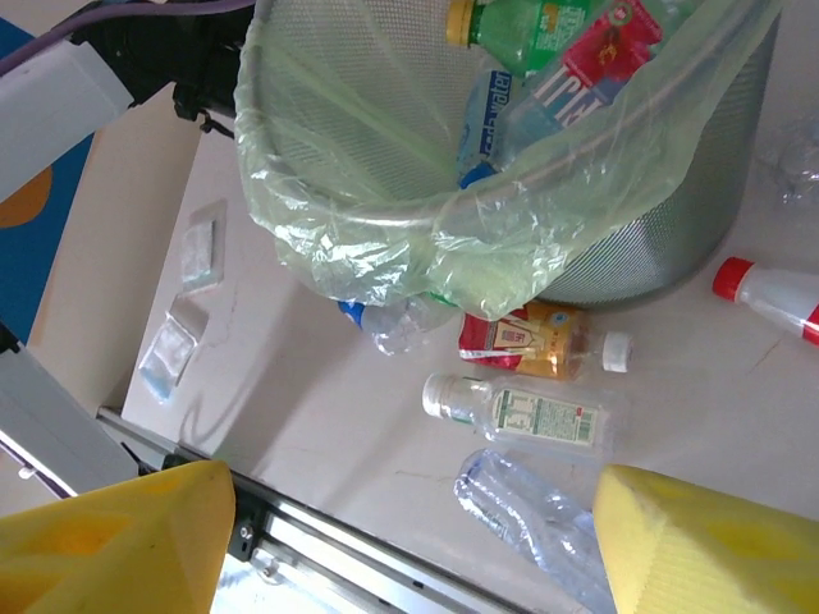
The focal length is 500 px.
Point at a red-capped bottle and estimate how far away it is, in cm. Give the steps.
Location: (768, 292)
Edge pixels: (763, 317), (787, 270)
Size in the image = √((787 − 763)² + (317 − 270)²) = 53 px
True size ≈ 3.5 cm
Distance = focal length × true size ÷ size in the image = 500 × 3.5 ÷ 53 = 33.0 cm
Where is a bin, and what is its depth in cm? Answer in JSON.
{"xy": [666, 244], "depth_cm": 29.4}
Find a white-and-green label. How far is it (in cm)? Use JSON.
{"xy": [525, 412], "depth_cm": 37.6}
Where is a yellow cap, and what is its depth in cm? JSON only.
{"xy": [458, 22], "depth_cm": 35.0}
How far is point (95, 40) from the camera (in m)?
0.350
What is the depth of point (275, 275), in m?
0.647
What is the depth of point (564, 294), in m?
0.360
